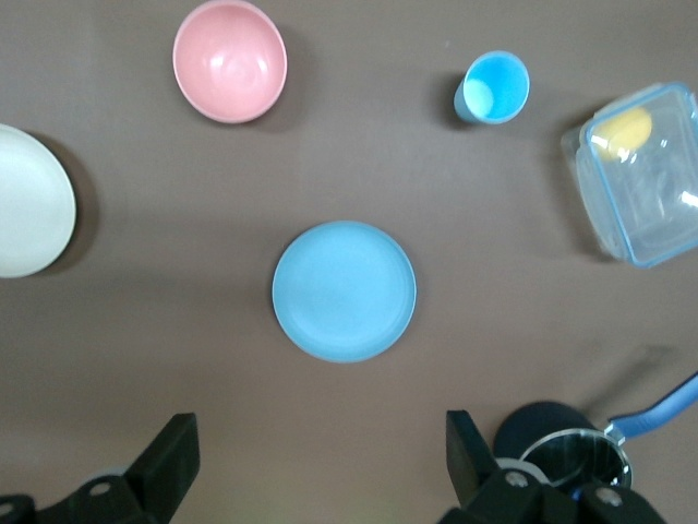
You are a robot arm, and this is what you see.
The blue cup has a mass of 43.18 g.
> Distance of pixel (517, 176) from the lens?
~58.5 cm
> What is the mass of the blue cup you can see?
43.18 g
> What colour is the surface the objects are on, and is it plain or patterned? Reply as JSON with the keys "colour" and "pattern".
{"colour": "grey-brown", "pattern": "plain"}
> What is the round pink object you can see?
It is a bowl.
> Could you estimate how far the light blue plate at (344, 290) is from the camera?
~60.6 cm
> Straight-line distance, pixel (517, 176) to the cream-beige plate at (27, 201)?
~66.6 cm
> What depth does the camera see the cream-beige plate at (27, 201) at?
~56.0 cm
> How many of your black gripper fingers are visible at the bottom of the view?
Two fingers
